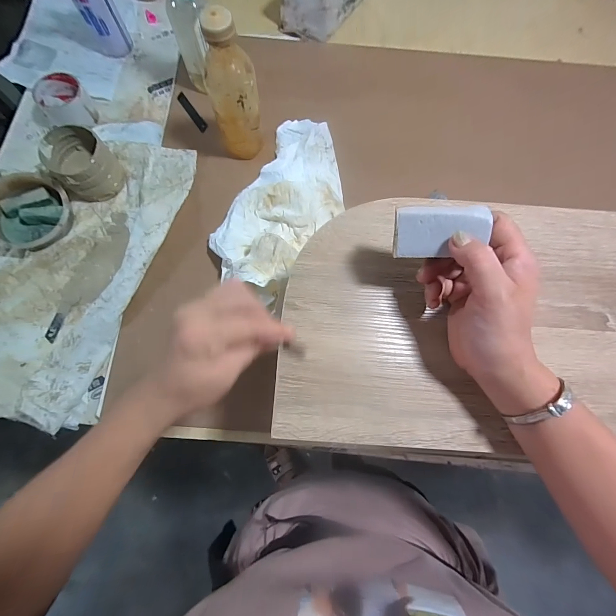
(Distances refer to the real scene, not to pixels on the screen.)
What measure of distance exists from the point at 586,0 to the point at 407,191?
1.868 feet

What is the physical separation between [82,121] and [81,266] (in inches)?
10.81

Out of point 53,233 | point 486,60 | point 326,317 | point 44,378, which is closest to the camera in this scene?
point 326,317

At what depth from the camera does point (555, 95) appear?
0.56 meters

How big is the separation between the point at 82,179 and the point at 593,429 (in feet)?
2.21

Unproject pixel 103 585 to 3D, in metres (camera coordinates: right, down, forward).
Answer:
(-0.715, 0.968, 1.097)

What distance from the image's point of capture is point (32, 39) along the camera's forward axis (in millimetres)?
631

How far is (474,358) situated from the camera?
23.5cm

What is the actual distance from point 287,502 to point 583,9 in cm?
114.8

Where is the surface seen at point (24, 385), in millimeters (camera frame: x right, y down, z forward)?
(-398, 109, 440)

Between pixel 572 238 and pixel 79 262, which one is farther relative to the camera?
pixel 79 262

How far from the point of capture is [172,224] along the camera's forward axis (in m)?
0.51

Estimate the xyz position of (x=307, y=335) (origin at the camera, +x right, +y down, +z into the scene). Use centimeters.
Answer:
(0.0, 2.4, 27.9)

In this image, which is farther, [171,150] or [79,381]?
[171,150]

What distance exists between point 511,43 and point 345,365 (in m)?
0.84

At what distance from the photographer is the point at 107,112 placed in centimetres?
59.6

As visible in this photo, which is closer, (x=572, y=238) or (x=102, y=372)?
(x=572, y=238)

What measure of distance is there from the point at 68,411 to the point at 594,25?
1253 millimetres

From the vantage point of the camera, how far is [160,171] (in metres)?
0.54

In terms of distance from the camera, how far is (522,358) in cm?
22.2

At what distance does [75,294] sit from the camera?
501mm

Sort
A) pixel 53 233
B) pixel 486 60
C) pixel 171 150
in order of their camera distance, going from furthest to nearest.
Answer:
pixel 486 60 → pixel 171 150 → pixel 53 233

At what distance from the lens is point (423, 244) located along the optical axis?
241mm
